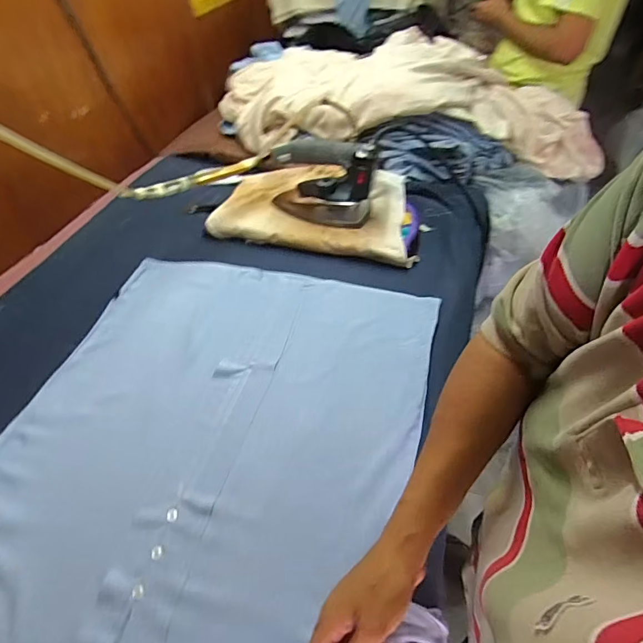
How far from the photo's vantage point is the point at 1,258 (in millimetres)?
843

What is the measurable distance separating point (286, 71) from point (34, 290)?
712mm

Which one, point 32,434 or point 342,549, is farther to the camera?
point 32,434

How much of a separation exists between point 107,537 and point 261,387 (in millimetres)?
239

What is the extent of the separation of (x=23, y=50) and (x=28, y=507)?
79.8 cm

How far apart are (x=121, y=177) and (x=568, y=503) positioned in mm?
1069

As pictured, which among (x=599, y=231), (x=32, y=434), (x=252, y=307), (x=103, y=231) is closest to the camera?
(x=599, y=231)

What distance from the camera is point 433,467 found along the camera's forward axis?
1.190 feet

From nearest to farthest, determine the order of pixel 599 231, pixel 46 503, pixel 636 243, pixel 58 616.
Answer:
pixel 636 243, pixel 599 231, pixel 58 616, pixel 46 503

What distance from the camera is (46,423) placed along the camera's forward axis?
56.2 cm

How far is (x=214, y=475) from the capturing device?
502mm

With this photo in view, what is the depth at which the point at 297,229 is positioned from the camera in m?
0.796

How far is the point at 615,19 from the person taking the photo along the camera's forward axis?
1.059m

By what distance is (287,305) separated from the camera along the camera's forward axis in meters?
0.699

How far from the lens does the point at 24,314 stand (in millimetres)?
743

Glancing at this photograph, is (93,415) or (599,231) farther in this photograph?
(93,415)

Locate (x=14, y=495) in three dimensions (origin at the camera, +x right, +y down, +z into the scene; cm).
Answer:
(-35.0, 19.8, 49.2)

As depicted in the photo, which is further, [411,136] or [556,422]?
[411,136]

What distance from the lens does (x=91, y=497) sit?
0.491 meters

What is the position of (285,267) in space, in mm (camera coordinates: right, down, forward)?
(-63, -94, 760)

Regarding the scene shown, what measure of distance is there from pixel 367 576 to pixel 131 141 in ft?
3.416

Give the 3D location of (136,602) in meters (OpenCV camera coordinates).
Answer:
(-0.178, 0.270, 0.415)

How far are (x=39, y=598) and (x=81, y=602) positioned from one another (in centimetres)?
4.4
